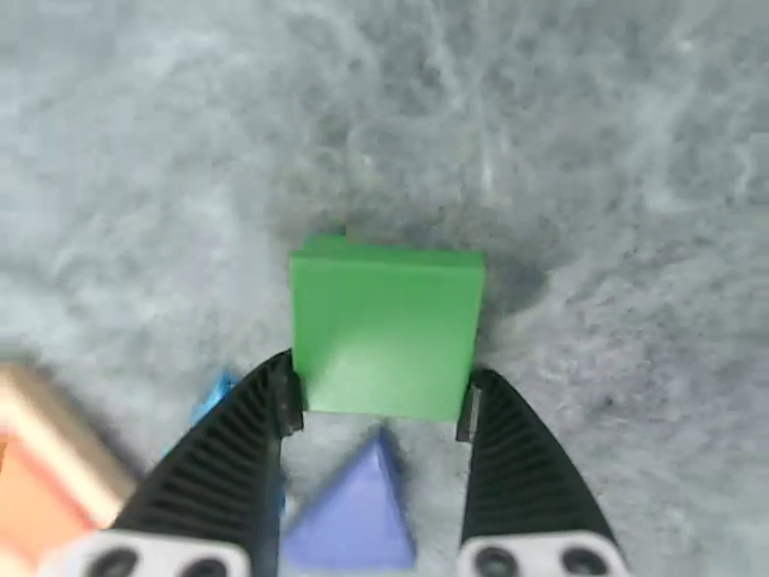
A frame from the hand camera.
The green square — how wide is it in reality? 3.8 cm
